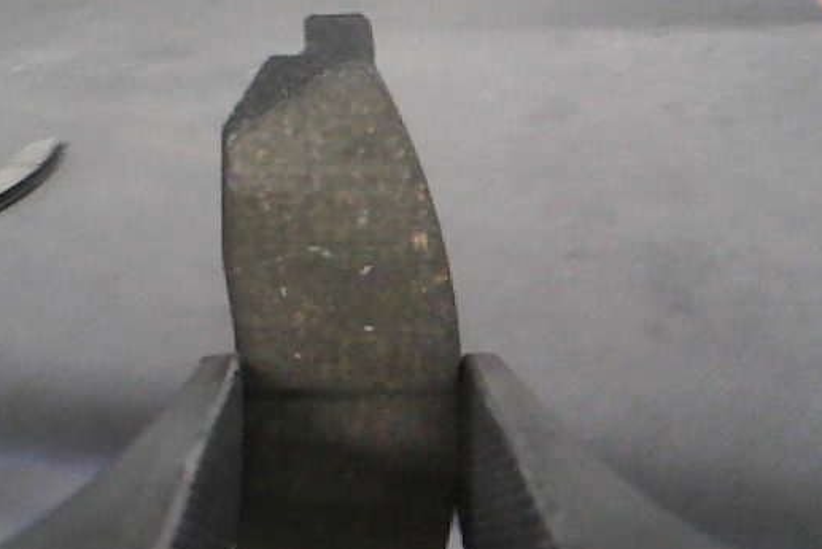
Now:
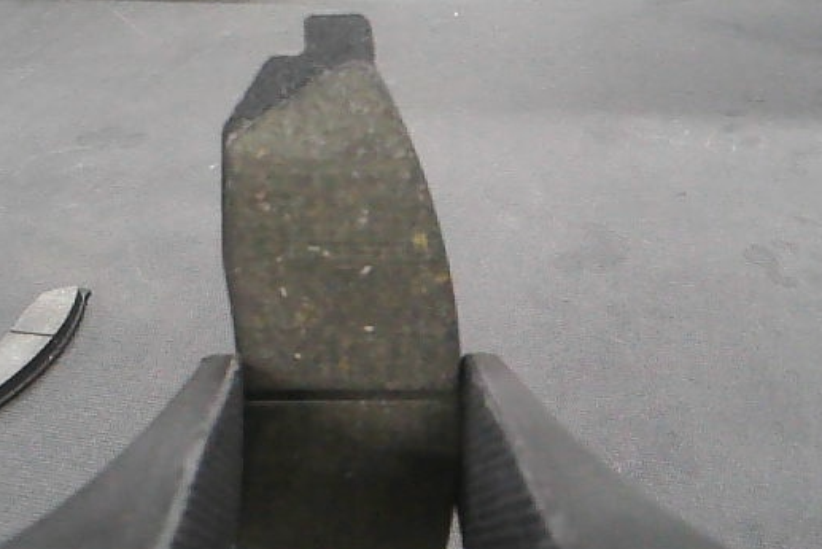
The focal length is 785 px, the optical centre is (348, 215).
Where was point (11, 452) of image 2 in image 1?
[140, 234]
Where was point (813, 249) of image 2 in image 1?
[712, 104]
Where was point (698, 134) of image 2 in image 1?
[635, 39]
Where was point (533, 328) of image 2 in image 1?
[508, 155]
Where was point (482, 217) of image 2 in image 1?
[468, 95]
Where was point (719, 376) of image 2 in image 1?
[637, 174]
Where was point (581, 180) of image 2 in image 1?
[543, 70]
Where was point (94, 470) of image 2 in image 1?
[203, 240]
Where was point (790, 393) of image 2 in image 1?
[686, 181]
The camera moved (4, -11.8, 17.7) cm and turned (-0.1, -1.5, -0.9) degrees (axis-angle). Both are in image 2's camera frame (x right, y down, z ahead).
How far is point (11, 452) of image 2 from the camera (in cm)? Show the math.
Same point in image 1: (140, 234)
Lens distortion: small
Without the rotation = (140, 234) rotated by (0.1, 1.5, 0.9) degrees = (162, 229)
Shift in y = 229 - 452 = -223 px
Pixels from centre = 229 - 215 = 14 px
Depth = (focal length * move down - pixels from centre * move ahead) / shift = (785 * (-11.8) - 14 * 17.7) / (-223) = (-9263 - 247.8) / (-223) = -9510.8 / (-223) = 42.6 cm
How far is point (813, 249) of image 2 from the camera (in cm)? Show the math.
Same point in image 1: (712, 104)
Lens distortion: small
Without the rotation = (712, 104) rotated by (0.1, 1.5, 0.9) degrees = (739, 107)
Shift in y = 107 - 249 = -142 px
Pixels from centre = 107 - 215 = -108 px
Depth = (focal length * move down - pixels from centre * move ahead) / shift = (785 * (-11.8) - (-108) * 17.7) / (-142) = (-9263 - (-1911.6)) / (-142) = -7351.4 / (-142) = 51.8 cm
